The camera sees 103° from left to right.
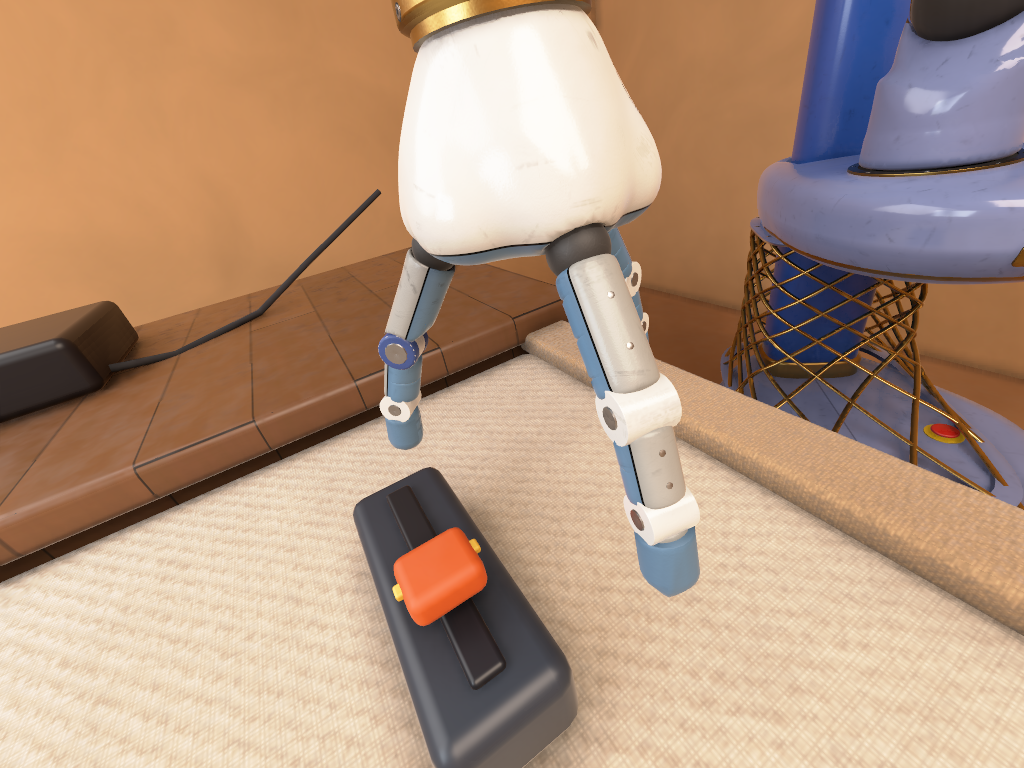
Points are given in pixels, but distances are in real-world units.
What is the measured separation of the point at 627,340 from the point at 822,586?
0.337m

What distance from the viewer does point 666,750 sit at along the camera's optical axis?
0.252m

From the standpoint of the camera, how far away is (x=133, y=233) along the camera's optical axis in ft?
4.208

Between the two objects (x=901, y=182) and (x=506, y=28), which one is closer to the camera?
(x=506, y=28)

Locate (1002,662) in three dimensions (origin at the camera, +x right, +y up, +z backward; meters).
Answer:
(0.311, -0.176, -0.259)

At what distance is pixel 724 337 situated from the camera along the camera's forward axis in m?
1.558

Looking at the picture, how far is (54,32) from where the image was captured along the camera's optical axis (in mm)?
1068

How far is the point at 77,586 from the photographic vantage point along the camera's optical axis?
45.1cm

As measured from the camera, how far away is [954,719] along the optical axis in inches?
9.49

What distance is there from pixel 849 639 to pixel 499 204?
371 millimetres

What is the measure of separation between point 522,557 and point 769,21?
1731 millimetres

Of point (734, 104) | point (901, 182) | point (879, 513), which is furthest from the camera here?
point (734, 104)

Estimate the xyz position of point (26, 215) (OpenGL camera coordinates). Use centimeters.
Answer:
(-137.5, 47.7, -115.9)

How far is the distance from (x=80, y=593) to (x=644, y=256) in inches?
84.90

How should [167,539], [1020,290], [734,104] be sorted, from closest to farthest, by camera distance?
[167,539] < [1020,290] < [734,104]

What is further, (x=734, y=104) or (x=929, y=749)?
(x=734, y=104)

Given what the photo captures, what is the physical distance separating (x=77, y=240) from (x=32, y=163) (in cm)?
20.4

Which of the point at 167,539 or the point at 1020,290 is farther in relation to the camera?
the point at 1020,290

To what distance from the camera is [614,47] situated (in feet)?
5.712

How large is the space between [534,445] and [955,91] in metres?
0.578

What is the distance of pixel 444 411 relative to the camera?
62.3 centimetres

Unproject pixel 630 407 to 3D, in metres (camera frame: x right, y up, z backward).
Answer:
(0.032, -0.006, -0.110)

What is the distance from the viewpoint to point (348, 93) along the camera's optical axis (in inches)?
56.13
